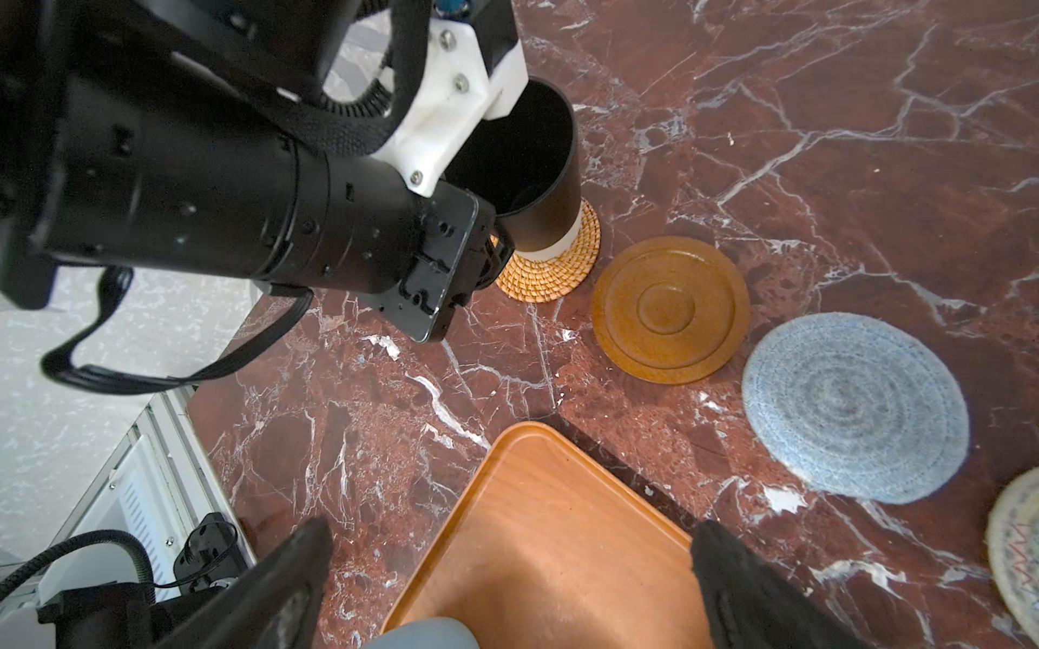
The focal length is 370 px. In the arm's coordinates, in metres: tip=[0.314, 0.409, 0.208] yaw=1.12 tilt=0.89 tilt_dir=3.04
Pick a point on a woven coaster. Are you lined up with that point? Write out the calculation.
Woven coaster: pixel (528, 280)
Spot straight below the gripper: (607, 494)
Gap right in the picture ≈ -0.052 m
Gap up in the picture ≈ 0.166 m
Picture right, in the arm's axes = (cos(yaw), sin(yaw)) = (cos(1.12), sin(1.12)) = (0.436, 0.900)
Picture up, in the arm's axes = (-sin(yaw), cos(yaw)) = (-0.900, 0.436)
Move = gap right * picture right + gap up * picture up = -0.052 * (0.436, 0.900) + 0.166 * (-0.900, 0.436) = (-0.172, 0.026) m
New position = tip + move = (0.314, 0.409) + (-0.172, 0.026) = (0.142, 0.435) m
Distance to move = sqrt((-0.172)^2 + 0.026^2) = 0.174 m
Lined up (within 0.02 m)? 0.174 >= 0.02, so no
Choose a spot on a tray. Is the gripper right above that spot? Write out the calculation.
Tray: pixel (557, 564)
Spot straight below the gripper: (607, 494)
Gap right in the picture ≈ -0.039 m
Gap up in the picture ≈ -0.044 m
Picture right, in the arm's axes = (cos(yaw), sin(yaw)) = (cos(1.12), sin(1.12)) = (0.436, 0.900)
Picture up, in the arm's axes = (-sin(yaw), cos(yaw)) = (-0.900, 0.436)
Move = gap right * picture right + gap up * picture up = -0.039 * (0.436, 0.900) + (-0.044) * (-0.900, 0.436) = (0.023, -0.054) m
New position = tip + move = (0.314, 0.409) + (0.023, -0.054) = (0.337, 0.355) m
Distance to move = sqrt(0.023^2 + (-0.054)^2) = 0.059 m
Lined up (within 0.02 m)? 0.059 >= 0.02, so no
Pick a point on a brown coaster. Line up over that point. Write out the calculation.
Brown coaster: pixel (672, 300)
Spot straight below the gripper: (607, 494)
Gap right in the picture ≈ 0.062 m
Gap up in the picture ≈ 0.128 m
Picture right, in the arm's axes = (cos(yaw), sin(yaw)) = (cos(1.12), sin(1.12)) = (0.436, 0.900)
Picture up, in the arm's axes = (-sin(yaw), cos(yaw)) = (-0.900, 0.436)
Move = gap right * picture right + gap up * picture up = 0.062 * (0.436, 0.900) + 0.128 * (-0.900, 0.436) = (-0.088, 0.112) m
New position = tip + move = (0.314, 0.409) + (-0.088, 0.112) = (0.226, 0.521) m
Distance to move = sqrt((-0.088)^2 + 0.112^2) = 0.142 m
Lined up before the move (within 0.02 m)? 0.142 >= 0.02, so no
